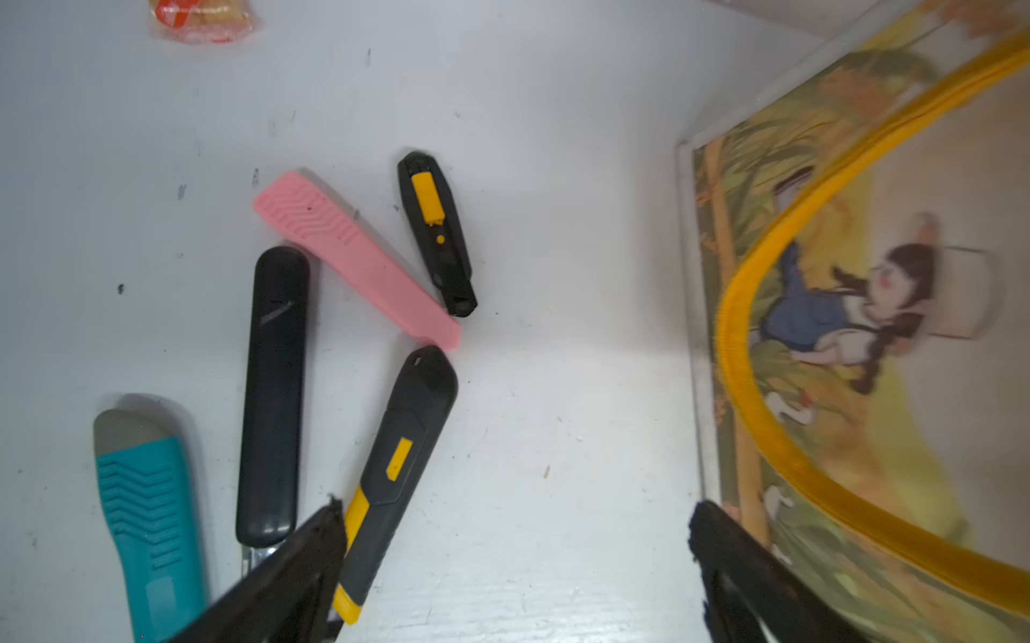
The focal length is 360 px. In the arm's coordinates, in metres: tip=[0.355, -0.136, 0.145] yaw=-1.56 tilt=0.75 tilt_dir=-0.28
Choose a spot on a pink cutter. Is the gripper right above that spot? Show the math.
Pink cutter: at (298, 210)
Where the gripper would land: (457, 456)
Gap right in the image ≈ -0.101 m
Gap up in the image ≈ 0.135 m
Image right, in the arm's axes = (cos(yaw), sin(yaw)) = (cos(-1.56), sin(-1.56)) = (0.011, -1.000)
Image up, in the arm's axes = (-sin(yaw), cos(yaw)) = (1.000, 0.011)
Move = gap right × image right + gap up × image up = -0.101 × (0.011, -1.000) + 0.135 × (1.000, 0.011) = (0.134, 0.102) m
Target = tip + move = (0.355, -0.136) + (0.134, 0.102) = (0.489, -0.034) m
Distance to move = √(0.134² + 0.102²) = 0.168 m
Lined up (within 0.02 m)? 0.168 ≥ 0.02, so no
